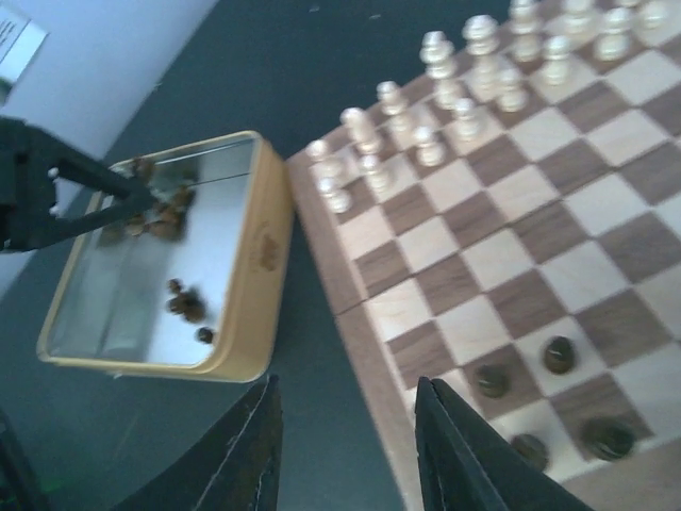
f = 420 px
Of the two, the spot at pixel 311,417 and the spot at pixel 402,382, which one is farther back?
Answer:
The spot at pixel 311,417.
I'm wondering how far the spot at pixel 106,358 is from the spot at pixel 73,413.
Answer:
About 56 millimeters.
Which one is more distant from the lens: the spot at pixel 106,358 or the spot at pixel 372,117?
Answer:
The spot at pixel 106,358.
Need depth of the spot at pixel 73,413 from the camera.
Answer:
About 363 millimeters.
